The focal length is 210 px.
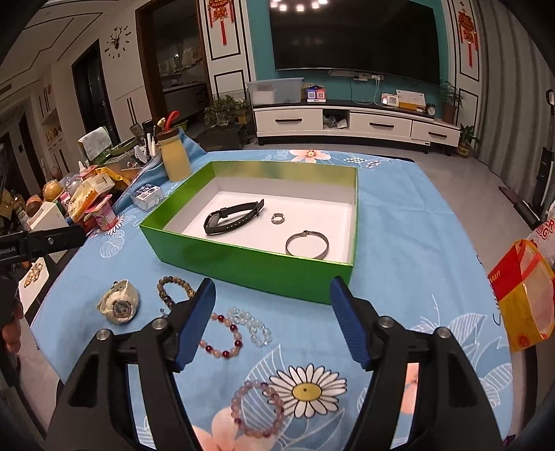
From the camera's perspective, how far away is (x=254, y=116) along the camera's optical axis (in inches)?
68.39

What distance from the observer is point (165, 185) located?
0.513 meters

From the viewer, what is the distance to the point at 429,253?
0.253 m

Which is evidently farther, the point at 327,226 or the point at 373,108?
the point at 373,108

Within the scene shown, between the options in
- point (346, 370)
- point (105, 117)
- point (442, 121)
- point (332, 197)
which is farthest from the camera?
point (105, 117)

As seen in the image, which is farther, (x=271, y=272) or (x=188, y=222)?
(x=188, y=222)

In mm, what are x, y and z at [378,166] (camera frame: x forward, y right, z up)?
(476, 260, 150)

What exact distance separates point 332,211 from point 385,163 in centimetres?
27.1

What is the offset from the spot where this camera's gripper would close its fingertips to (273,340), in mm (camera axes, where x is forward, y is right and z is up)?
(69, -2, -82)

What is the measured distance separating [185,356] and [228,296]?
0.186 metres

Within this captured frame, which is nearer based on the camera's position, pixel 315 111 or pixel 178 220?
pixel 178 220

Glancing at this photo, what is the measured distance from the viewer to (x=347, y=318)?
86mm

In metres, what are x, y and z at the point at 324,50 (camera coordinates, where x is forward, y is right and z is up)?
(1.420, 0.461, 1.601)

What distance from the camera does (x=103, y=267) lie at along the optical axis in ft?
0.971

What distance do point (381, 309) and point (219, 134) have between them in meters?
1.882

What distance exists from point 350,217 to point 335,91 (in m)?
1.957

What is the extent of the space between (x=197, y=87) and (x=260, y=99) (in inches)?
94.28

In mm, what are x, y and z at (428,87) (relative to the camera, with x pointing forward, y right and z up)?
(1382, 1558, 1392)

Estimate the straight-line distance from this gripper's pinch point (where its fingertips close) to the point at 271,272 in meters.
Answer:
0.084

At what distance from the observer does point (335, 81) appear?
1651mm

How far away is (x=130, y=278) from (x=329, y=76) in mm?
2165

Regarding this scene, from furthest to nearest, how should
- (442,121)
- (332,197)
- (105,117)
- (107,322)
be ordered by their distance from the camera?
(105,117)
(442,121)
(332,197)
(107,322)

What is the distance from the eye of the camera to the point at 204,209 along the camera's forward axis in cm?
39.5

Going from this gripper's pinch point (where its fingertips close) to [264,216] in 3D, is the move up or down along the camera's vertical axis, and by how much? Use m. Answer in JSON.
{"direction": "up", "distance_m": 0.052}

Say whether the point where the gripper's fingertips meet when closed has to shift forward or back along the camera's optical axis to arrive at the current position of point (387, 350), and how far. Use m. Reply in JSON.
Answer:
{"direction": "back", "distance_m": 0.074}

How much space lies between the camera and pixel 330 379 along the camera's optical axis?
0.521 feet

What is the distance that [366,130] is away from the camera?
1629mm
